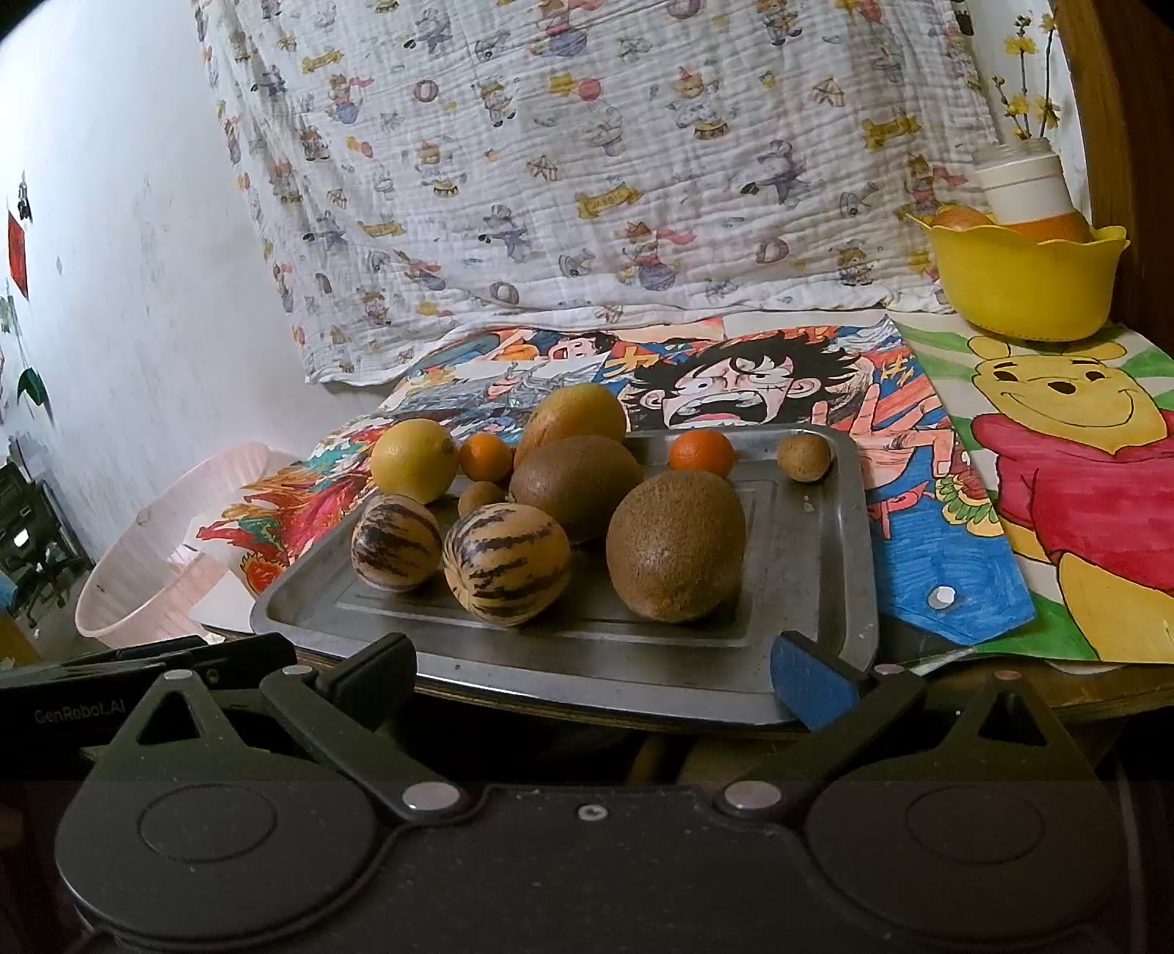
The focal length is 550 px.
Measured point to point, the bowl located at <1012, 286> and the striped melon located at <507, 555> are 41.7 centimeters apart.
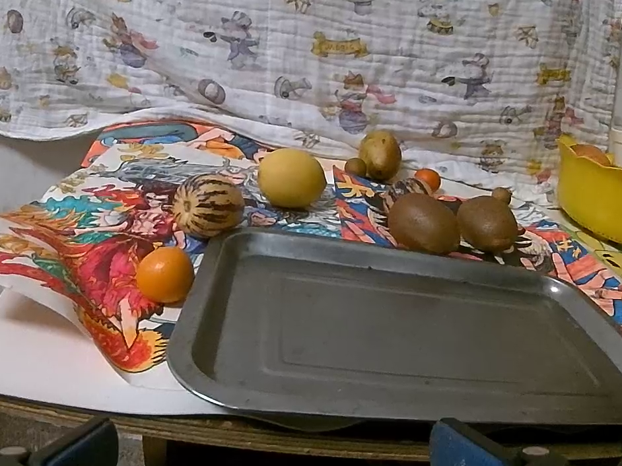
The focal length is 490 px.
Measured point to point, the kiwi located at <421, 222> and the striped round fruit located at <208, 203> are 17.1 centimeters apart.
